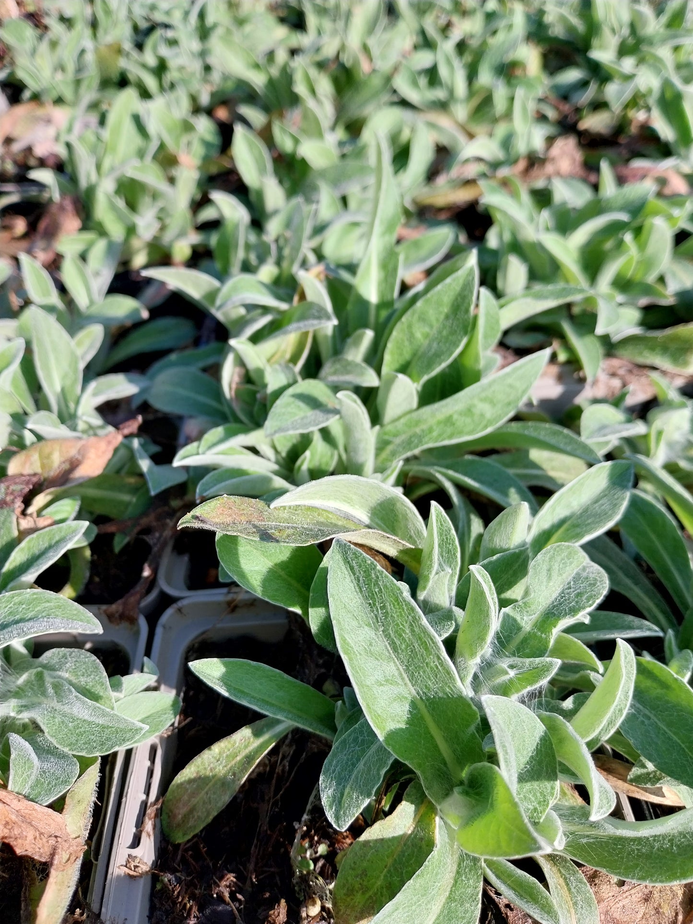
front-most of the green plant seen at [338, 368], the fuzzy leaf seen at [401, 671] ... The fuzzy leaf.
the green plant seen at [338, 368] real width ... 16 centimetres.
spatial distance the dried brown leaf seen at [70, 456] to the fuzzy leaf seen at [401, 671] ... 17 centimetres.
the dried brown leaf seen at [70, 456] depth estimate ... 33 centimetres.
